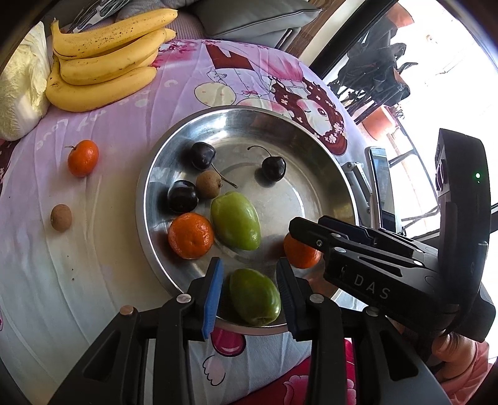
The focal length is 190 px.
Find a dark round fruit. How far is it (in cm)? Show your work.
Pixel: (183, 196)
Endpoints: (166, 197), (198, 197)
Size in the image = 198 − 166 = 32 px
Physical size ≈ 2.7 cm
Depth = focal length × physical size / size in the image = 190 × 2.7 / 32 = 16.0 cm
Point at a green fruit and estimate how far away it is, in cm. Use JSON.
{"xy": [254, 295], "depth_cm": 12.4}
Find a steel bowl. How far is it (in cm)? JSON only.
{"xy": [140, 202], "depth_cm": 12.8}
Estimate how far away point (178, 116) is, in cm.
18.9
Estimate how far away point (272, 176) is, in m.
0.203
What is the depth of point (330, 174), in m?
0.224
